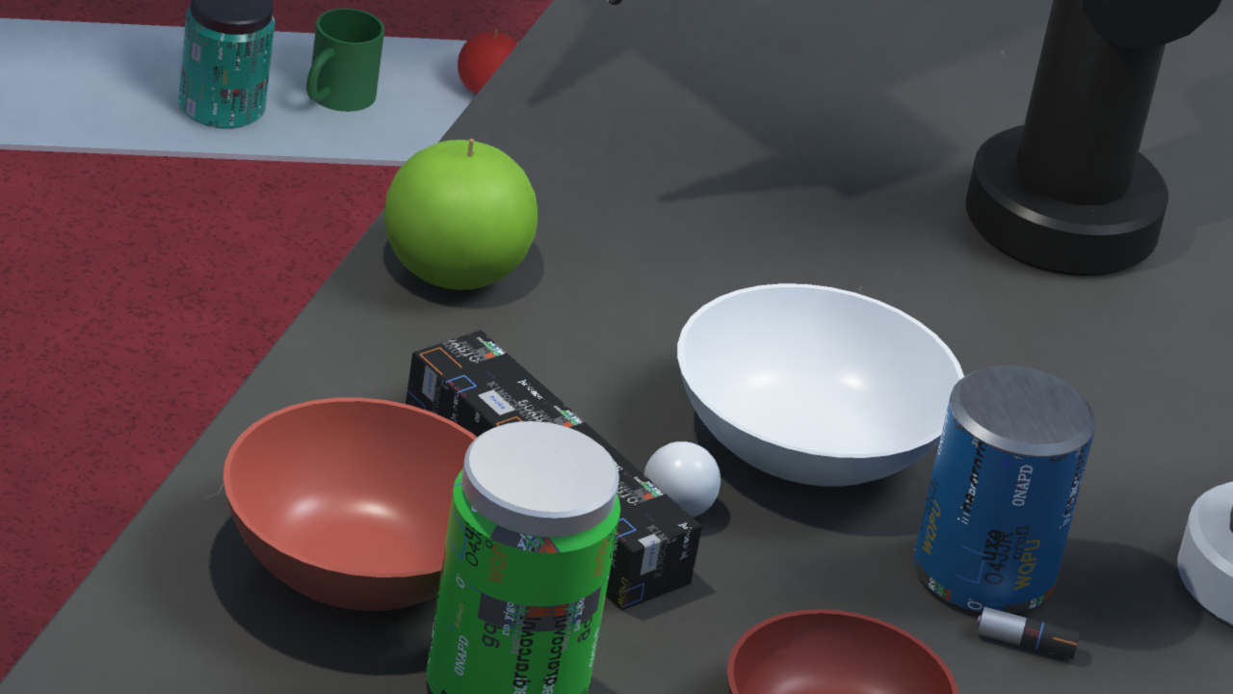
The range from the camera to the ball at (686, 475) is 2.13 meters.
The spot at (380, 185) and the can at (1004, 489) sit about 2.00 meters from each other.
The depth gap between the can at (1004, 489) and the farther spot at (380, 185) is 1.94 meters.
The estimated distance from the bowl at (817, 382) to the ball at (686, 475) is 0.16 meters.
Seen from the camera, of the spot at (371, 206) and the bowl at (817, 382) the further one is the spot at (371, 206).
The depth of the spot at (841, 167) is 2.45 meters.
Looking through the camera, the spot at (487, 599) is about 1.95 meters away.
